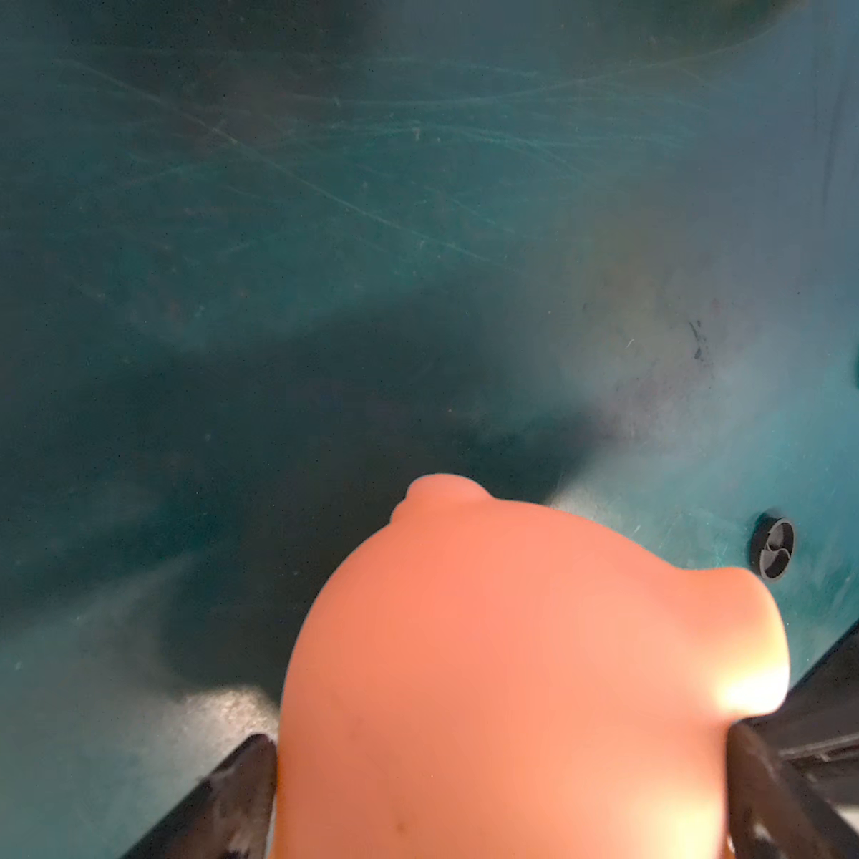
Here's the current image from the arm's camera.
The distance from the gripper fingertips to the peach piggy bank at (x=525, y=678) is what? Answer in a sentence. The peach piggy bank at (x=525, y=678) sits 2.0cm from the gripper's fingertips.
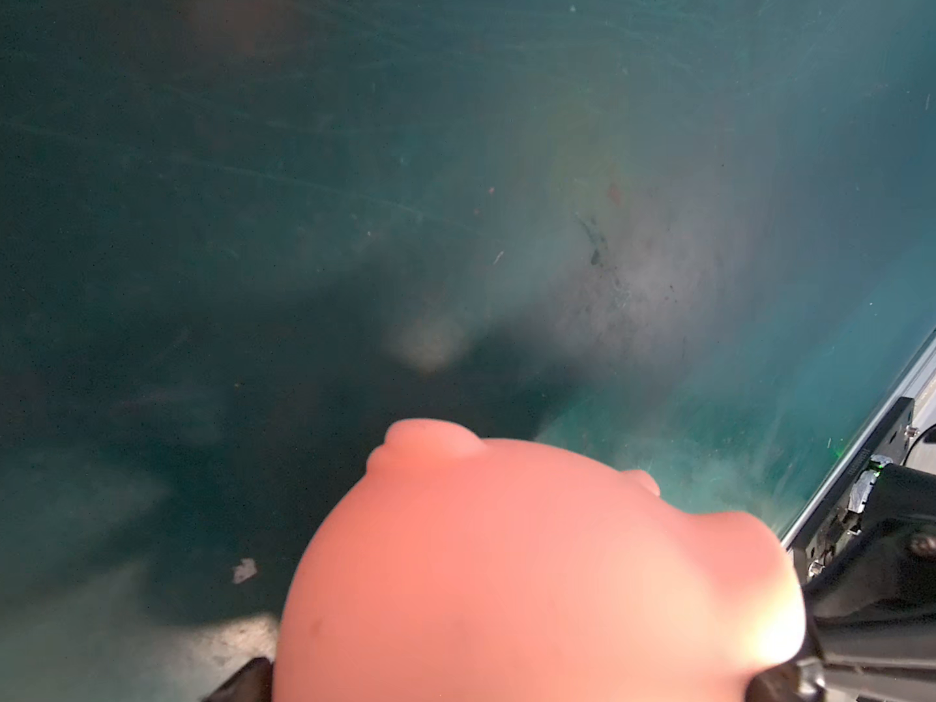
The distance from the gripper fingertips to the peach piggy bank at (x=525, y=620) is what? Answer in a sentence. The peach piggy bank at (x=525, y=620) sits 2.7cm from the gripper's fingertips.
